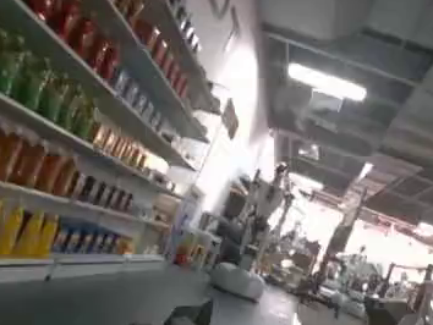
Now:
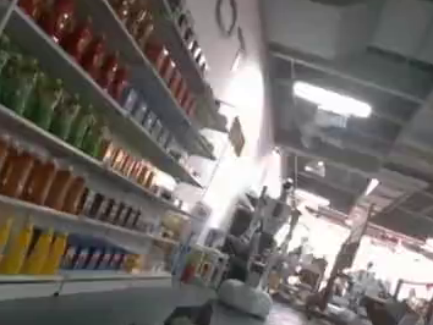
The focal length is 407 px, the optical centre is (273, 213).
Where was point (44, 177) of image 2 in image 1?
[34, 160]
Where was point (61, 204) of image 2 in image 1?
[51, 187]
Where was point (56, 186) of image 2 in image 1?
[46, 168]
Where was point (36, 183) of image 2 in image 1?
[25, 166]
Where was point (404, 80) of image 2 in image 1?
[399, 62]
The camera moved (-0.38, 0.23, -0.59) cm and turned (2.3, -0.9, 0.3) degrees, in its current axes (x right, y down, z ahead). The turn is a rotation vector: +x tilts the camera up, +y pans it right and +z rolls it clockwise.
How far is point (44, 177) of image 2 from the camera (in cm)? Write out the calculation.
Match in image 1: (34, 160)
Lens distortion: small
With the camera's turn undone = (34, 160) rotated by (-2.3, 0.9, -0.3) degrees = (43, 178)
Disparity in x = 43 − 44 = -1 px, too small to triangulate
Depth by eye ≈ 175.8 cm
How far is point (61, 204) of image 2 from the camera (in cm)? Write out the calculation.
Match in image 1: (51, 187)
Lens distortion: small
With the camera's turn undone = (51, 187) rotated by (-2.3, 0.9, -0.3) degrees = (60, 205)
Disparity in x = 60 − 61 = -1 px, too small to triangulate
Depth by eye ≈ 189.7 cm
